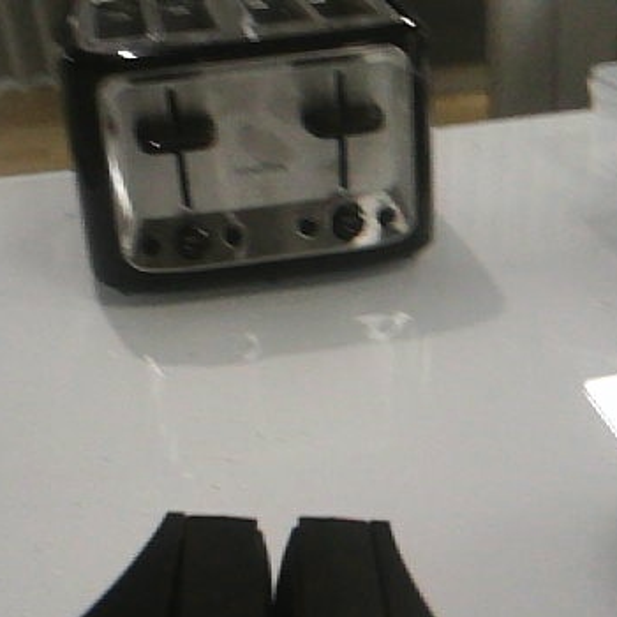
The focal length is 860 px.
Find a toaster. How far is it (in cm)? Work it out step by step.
Pixel: (251, 133)
Opposite edges: (70, 146), (426, 133)
Apparent size = sqrt((426 - 70)^2 + (146 - 133)^2) = 356 px
Real size ≈ 24.9 cm
Depth = focal length * real size / apparent size = 860 * 24.9 / 356 = 60.2 cm
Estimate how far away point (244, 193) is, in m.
0.62
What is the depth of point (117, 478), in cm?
48.5
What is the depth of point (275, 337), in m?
0.60
